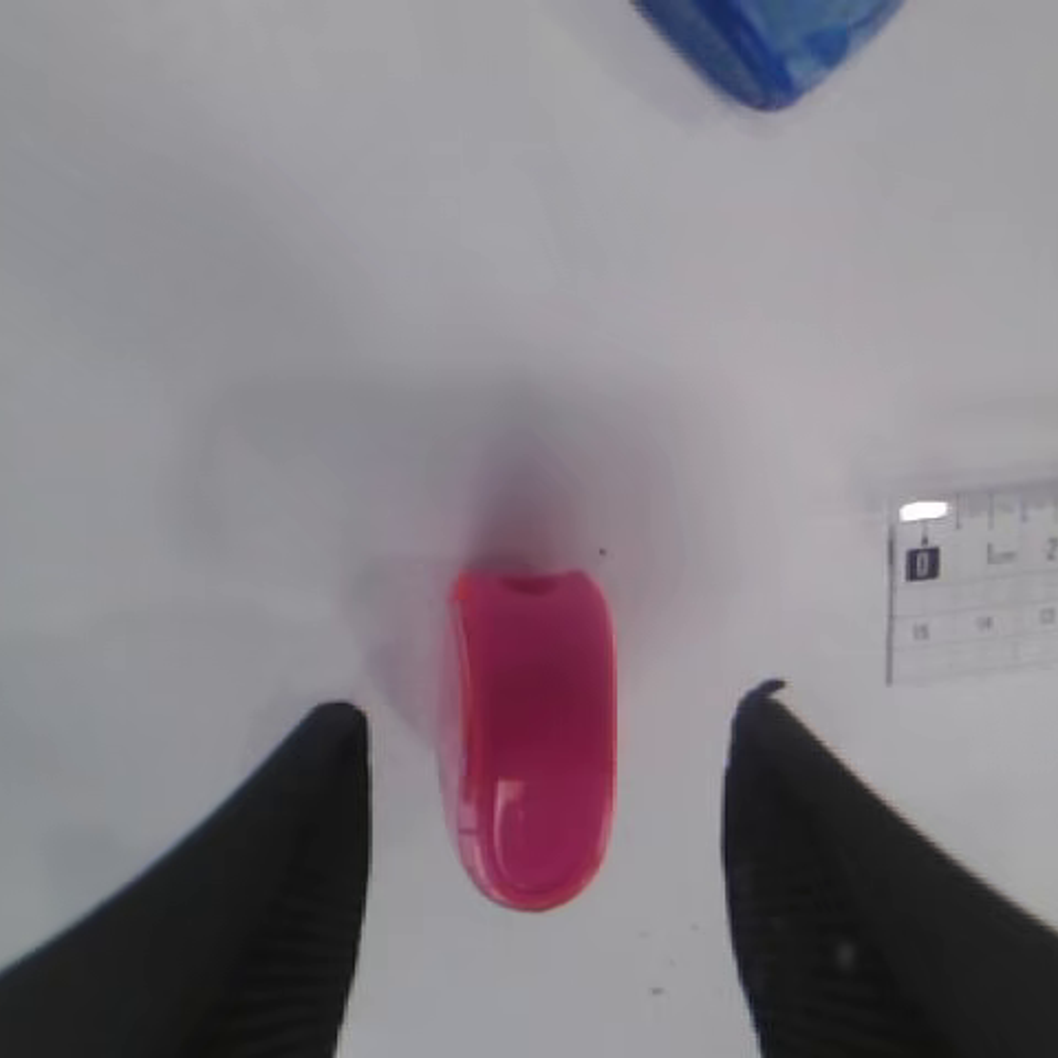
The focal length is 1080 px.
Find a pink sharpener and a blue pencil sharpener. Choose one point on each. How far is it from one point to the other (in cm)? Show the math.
Pink sharpener: pixel (532, 715), depth ≈ 12.7 cm
Blue pencil sharpener: pixel (761, 49), depth ≈ 12.9 cm
Offset across the image ≈ 8.3 cm
Depth offset = 12.9 − 12.7 = 0.2 cm
Straight-line distance = √(offset across the image² + depth offset²) = √(8.3² + 0.2²) = 8.3 cm
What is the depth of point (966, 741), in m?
0.179
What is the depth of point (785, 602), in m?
0.166
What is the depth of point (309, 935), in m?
0.093
